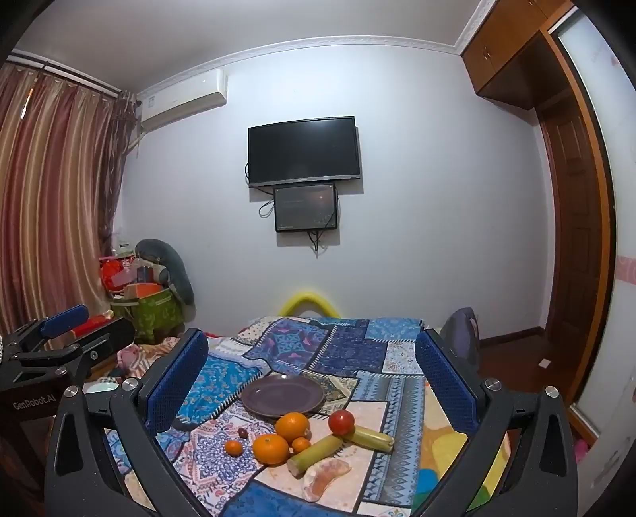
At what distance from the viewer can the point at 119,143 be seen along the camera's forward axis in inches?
60.16

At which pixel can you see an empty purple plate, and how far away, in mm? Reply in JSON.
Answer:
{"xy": [283, 395], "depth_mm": 539}

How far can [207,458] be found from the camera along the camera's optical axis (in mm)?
309

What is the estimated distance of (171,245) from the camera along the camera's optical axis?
5.663 feet

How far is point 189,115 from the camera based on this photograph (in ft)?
5.22

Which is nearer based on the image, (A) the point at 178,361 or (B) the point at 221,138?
(A) the point at 178,361

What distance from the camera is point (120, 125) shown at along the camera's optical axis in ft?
4.83

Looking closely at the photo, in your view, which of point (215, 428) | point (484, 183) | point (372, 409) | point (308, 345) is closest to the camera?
point (215, 428)

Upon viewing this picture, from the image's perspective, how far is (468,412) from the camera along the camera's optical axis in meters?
0.06

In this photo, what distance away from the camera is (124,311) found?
1.33 m

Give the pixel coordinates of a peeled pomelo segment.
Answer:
(324,477)

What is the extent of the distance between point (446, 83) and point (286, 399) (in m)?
2.20

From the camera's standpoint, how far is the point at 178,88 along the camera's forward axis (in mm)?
1426

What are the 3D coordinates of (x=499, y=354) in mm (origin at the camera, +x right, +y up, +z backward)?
(1463, -702, -1389)

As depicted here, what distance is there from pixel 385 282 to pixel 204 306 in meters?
1.34

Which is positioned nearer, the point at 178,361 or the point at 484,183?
the point at 178,361

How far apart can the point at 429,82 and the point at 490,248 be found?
4.367ft

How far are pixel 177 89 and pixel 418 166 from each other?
2.00m

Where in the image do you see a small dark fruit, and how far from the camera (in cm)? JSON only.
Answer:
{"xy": [243, 432], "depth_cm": 38.9}

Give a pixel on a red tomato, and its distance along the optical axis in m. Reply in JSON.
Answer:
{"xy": [341, 422], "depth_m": 0.365}

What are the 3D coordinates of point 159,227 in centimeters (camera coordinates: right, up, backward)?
(-123.4, 29.5, -172.5)
